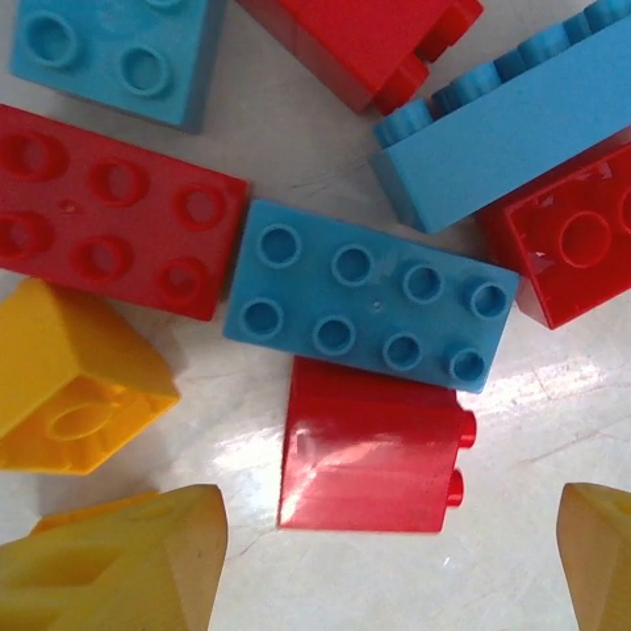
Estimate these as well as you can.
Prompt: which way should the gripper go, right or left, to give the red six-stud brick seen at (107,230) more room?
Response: right

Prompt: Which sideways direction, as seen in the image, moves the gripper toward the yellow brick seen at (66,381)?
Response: left

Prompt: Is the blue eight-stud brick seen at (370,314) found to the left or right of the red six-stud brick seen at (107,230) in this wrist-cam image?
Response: right

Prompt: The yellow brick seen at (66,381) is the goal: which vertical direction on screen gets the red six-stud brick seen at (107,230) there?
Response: down

